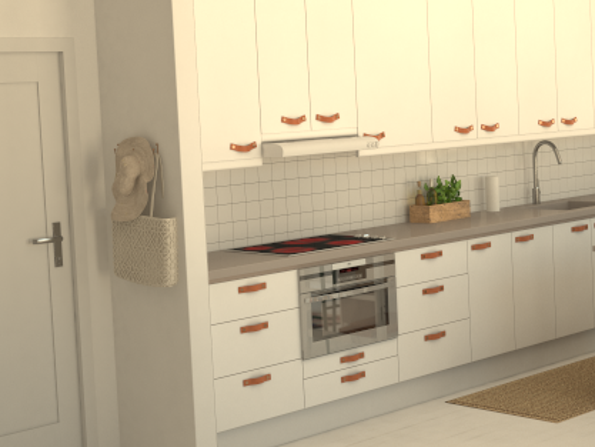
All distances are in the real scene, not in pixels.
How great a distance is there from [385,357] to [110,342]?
1.47 metres

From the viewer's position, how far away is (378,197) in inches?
291

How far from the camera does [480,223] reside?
23.9 feet

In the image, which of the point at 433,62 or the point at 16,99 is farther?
the point at 433,62

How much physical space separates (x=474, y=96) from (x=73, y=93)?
8.42ft

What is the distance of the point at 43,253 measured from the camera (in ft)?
19.5

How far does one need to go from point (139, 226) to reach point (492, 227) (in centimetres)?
230

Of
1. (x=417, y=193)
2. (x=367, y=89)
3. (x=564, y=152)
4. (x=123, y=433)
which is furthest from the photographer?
(x=564, y=152)

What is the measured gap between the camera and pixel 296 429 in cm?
634

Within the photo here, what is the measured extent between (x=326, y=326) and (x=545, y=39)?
8.76 feet

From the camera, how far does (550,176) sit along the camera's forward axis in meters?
8.51

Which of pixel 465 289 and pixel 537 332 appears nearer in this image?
pixel 465 289

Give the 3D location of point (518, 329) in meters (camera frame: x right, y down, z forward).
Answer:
(1.30, 0.62, 7.44)

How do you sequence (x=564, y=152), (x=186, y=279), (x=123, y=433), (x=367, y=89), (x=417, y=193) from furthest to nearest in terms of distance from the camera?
1. (x=564, y=152)
2. (x=417, y=193)
3. (x=367, y=89)
4. (x=123, y=433)
5. (x=186, y=279)

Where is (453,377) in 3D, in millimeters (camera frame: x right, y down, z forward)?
(876, 866, 7132)

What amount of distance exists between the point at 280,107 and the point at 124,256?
1.14 metres

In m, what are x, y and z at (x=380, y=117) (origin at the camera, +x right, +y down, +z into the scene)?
(0.45, -0.58, 6.90)

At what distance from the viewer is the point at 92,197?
607 cm

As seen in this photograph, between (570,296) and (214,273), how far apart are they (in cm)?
284

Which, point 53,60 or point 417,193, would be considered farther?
point 417,193

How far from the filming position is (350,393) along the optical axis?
6507 mm

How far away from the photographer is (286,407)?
621 cm

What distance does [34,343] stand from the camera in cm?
593
